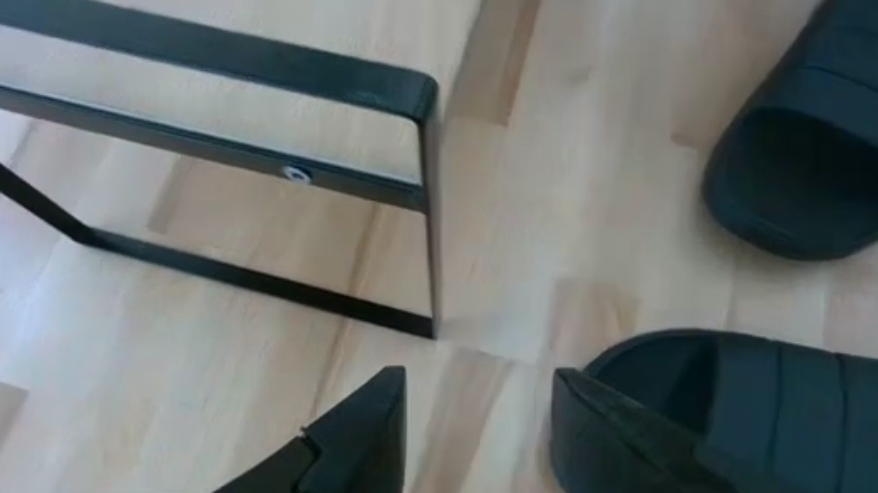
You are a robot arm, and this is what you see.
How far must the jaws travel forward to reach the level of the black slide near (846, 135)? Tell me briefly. That'd be 172 mm.
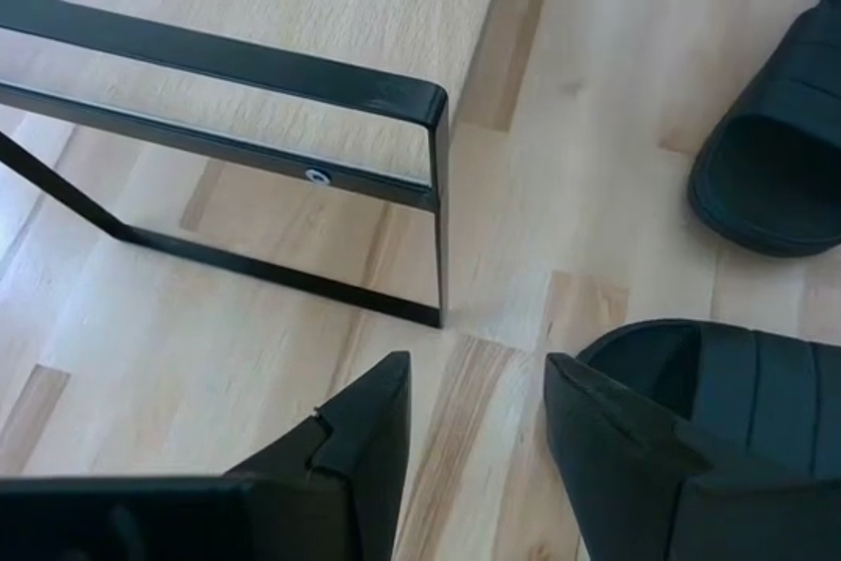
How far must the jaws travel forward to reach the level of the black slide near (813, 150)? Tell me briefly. That'd be 174 mm.
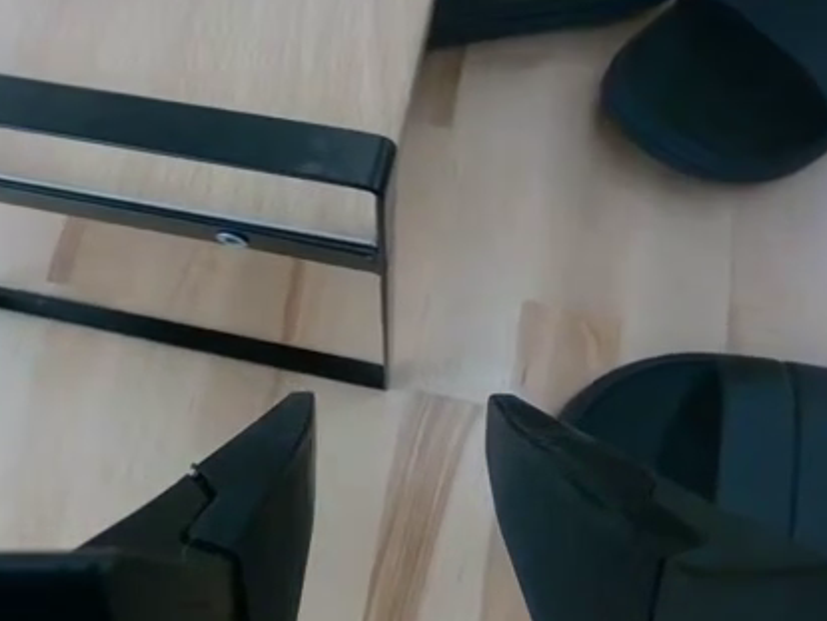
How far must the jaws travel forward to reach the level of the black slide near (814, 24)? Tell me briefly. That'd be 192 mm.
